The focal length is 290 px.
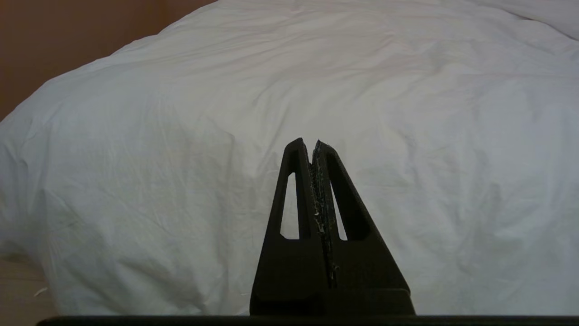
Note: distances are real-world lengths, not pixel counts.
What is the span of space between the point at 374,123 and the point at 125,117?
358 millimetres

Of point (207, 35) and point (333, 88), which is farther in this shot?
point (207, 35)

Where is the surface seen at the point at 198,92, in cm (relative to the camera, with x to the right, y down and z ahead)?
(-13.9, -10.9, 44.3)

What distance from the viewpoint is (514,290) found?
39.1 centimetres

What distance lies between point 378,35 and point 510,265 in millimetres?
589

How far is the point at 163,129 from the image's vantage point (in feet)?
1.350

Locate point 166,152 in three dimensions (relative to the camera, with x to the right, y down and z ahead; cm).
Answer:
(-17.2, -1.7, 40.5)

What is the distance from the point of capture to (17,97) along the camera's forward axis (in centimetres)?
115.9

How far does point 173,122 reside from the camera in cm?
41.2

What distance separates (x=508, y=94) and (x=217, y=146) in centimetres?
45.0

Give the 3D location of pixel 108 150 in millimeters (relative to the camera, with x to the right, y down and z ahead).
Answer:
(-258, -21, 411)

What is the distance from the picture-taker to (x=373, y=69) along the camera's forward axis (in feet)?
1.706

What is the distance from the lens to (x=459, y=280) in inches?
15.92

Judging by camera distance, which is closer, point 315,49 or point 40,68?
point 315,49

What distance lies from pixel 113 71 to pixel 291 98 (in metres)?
0.326

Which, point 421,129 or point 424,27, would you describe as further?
point 424,27

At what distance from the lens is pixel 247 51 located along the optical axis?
60.1 cm

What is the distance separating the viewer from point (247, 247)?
402mm

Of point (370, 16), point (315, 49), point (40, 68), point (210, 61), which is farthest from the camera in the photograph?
point (40, 68)

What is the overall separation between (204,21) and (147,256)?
2.184ft

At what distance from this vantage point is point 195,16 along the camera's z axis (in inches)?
33.35

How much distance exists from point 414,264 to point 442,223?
0.211 ft

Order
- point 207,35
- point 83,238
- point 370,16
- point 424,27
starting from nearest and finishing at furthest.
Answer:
point 83,238 < point 207,35 < point 424,27 < point 370,16
